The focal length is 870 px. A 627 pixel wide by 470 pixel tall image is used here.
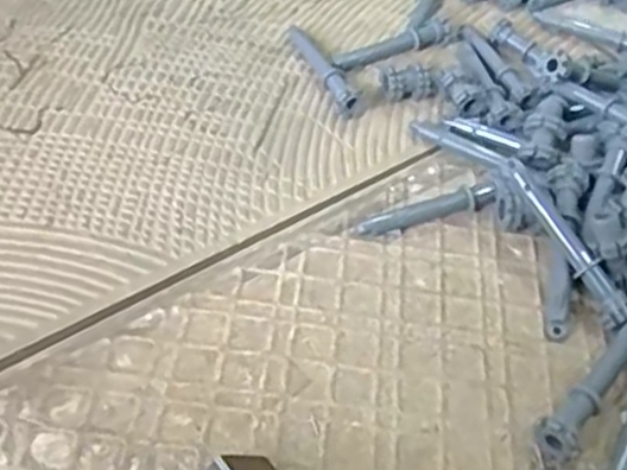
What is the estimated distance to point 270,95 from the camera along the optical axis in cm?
54.7

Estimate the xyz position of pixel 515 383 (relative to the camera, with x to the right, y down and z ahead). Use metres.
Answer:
(0.094, 0.068, 0.415)

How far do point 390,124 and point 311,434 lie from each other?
0.22 metres

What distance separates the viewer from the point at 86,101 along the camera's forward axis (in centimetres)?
52.3

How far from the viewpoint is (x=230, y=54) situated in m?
0.57

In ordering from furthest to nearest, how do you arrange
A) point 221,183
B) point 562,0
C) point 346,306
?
point 562,0, point 221,183, point 346,306

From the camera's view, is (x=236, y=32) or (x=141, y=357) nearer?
(x=141, y=357)

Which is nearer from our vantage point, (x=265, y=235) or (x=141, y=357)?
(x=141, y=357)

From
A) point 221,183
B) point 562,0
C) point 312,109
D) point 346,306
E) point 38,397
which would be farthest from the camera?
point 562,0

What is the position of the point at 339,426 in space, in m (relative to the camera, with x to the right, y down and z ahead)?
(0.011, 0.082, 0.393)

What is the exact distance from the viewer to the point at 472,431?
0.40 m

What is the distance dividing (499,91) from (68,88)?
0.27 m

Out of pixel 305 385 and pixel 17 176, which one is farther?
pixel 17 176

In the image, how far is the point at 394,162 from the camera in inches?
20.17

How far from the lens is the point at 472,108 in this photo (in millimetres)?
536

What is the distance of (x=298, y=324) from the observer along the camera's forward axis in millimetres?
427

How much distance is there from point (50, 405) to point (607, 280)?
10.56 inches

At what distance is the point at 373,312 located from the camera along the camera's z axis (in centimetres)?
43.7

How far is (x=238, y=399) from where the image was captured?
398mm

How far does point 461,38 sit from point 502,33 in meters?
0.03

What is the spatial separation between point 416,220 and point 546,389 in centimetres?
11.3

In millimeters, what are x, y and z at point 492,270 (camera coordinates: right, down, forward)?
(94, 18, 465)

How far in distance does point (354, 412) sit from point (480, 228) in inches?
5.47
